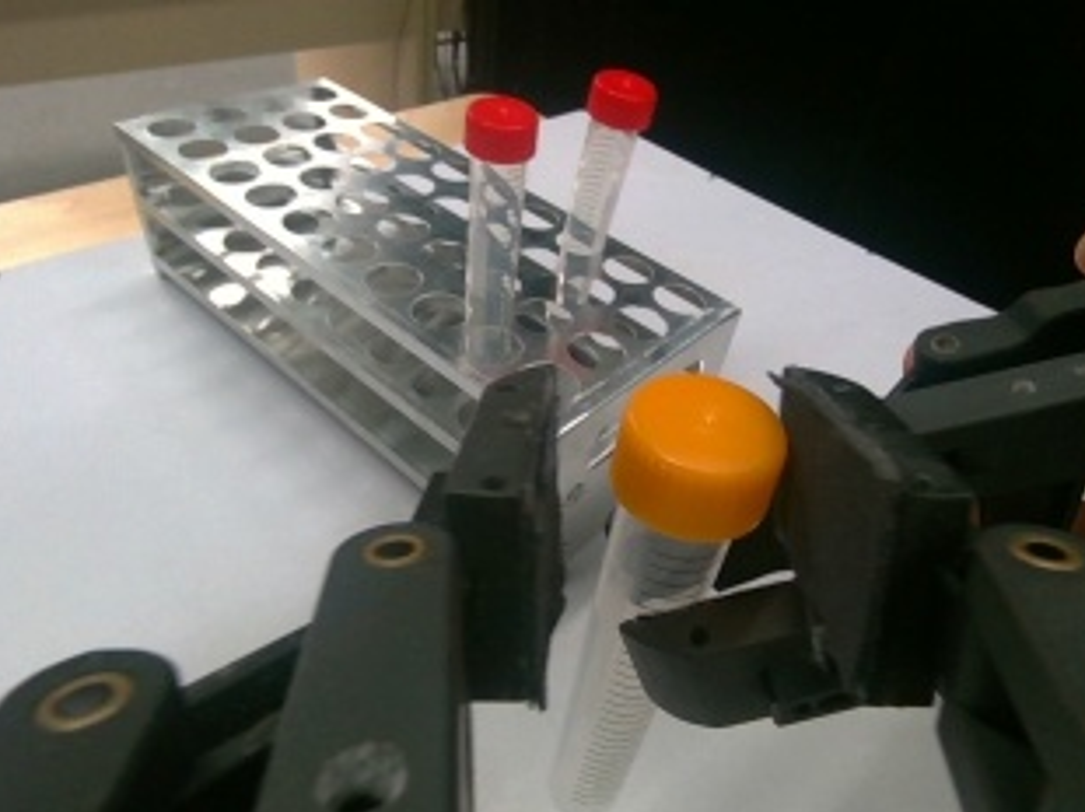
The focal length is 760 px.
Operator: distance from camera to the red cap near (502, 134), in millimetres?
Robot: 209 millimetres
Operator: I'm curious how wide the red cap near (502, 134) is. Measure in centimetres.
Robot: 1.9 centimetres
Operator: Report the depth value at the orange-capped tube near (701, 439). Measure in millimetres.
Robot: 94 millimetres
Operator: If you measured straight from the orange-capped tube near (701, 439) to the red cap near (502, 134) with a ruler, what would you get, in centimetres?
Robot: 14.5 centimetres
